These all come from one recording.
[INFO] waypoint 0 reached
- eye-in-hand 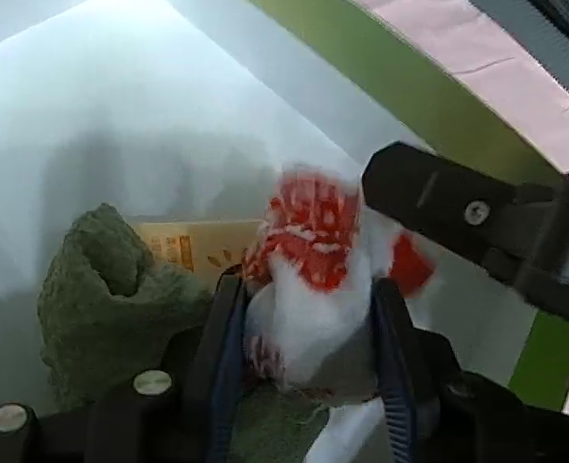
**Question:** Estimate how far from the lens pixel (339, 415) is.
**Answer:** The camera is 0.17 metres from pixel (339, 415).

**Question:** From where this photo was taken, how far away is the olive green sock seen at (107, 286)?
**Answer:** Its depth is about 0.12 metres.

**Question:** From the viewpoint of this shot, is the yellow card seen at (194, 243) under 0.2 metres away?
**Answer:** Yes

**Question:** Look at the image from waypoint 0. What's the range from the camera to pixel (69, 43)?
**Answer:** Maybe 0.21 metres.

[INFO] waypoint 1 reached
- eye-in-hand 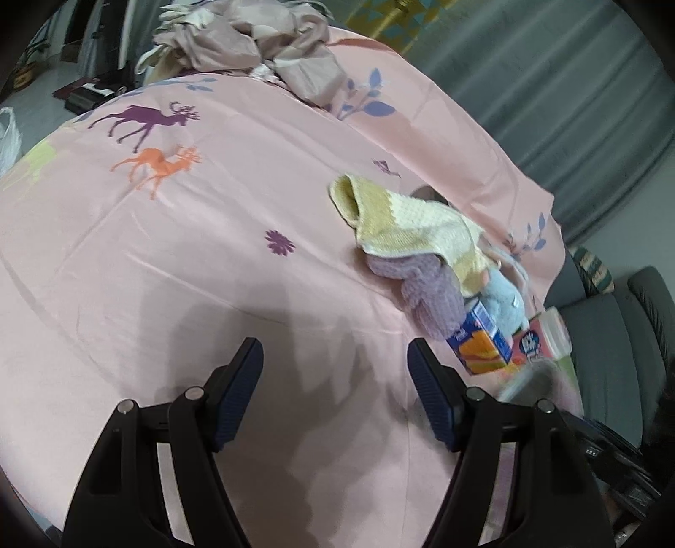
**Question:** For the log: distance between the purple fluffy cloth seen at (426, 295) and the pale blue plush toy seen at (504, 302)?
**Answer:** approx 0.12 metres

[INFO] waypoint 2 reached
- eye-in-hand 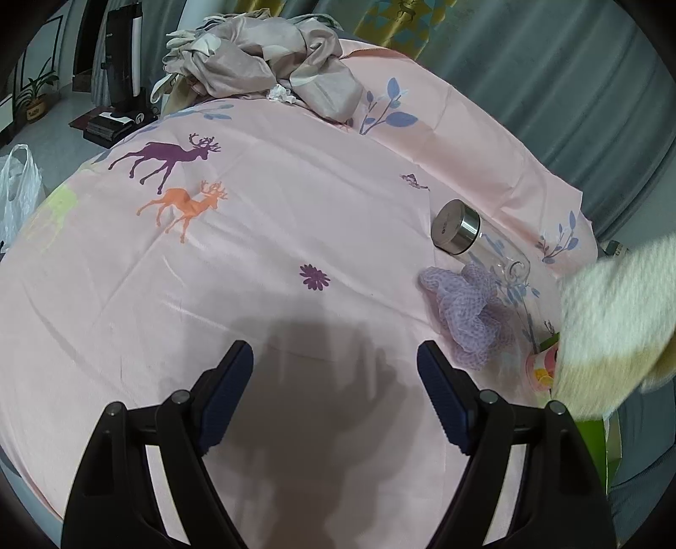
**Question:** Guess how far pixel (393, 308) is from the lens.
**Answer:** About 0.22 metres from the camera.

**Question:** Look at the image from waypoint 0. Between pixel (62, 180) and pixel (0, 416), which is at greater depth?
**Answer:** The farther one is pixel (62, 180).

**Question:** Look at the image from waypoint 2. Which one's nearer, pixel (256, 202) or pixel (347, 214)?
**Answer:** Pixel (256, 202) is closer.

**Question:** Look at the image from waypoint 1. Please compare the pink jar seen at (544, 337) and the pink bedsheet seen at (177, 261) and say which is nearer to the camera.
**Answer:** Pretty sure it's the pink bedsheet.

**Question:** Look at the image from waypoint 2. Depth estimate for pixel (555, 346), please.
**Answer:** Roughly 0.22 metres.

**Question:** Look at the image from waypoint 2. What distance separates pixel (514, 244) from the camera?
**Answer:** The camera is 0.47 metres from pixel (514, 244).

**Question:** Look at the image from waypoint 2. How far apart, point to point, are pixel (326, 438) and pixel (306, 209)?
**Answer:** Somewhere around 0.19 metres.

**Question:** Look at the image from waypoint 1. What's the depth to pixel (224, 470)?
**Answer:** 0.09 metres.

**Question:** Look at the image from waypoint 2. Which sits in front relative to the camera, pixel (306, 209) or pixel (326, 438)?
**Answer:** Pretty sure it's pixel (326, 438).

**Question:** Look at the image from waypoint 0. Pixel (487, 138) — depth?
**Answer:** About 0.18 metres.

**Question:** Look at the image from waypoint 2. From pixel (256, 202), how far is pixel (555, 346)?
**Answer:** Approximately 0.37 metres.

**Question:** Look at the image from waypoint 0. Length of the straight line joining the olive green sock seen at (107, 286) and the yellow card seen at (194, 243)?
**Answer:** It's about 0.04 metres.

